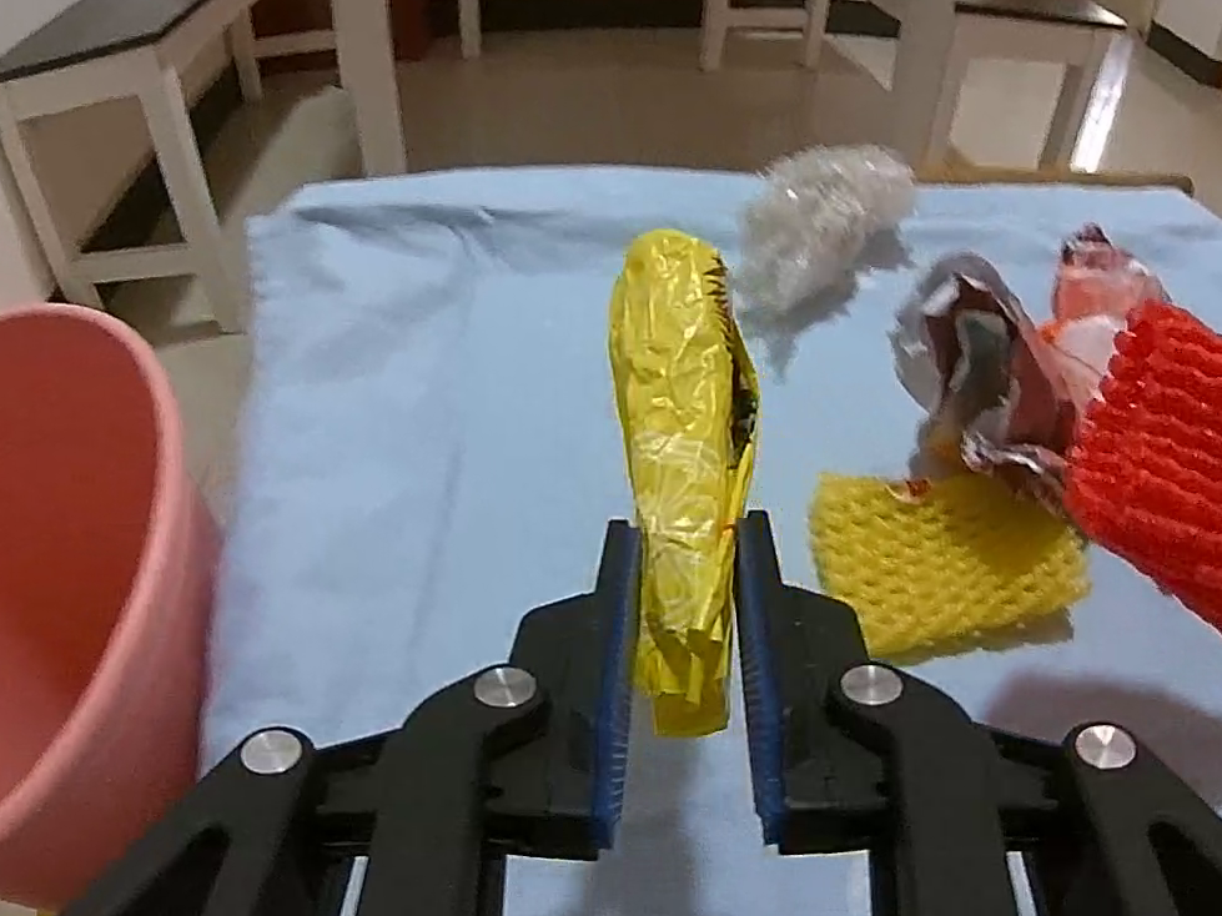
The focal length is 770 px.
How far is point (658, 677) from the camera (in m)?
0.116
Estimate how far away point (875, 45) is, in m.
1.949
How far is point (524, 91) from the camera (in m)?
1.554
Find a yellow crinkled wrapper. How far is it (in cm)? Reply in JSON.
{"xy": [685, 383], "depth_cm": 13.6}
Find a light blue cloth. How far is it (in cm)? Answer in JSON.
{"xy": [430, 468], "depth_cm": 23.0}
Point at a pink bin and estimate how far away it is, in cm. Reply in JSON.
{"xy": [61, 569], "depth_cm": 25.8}
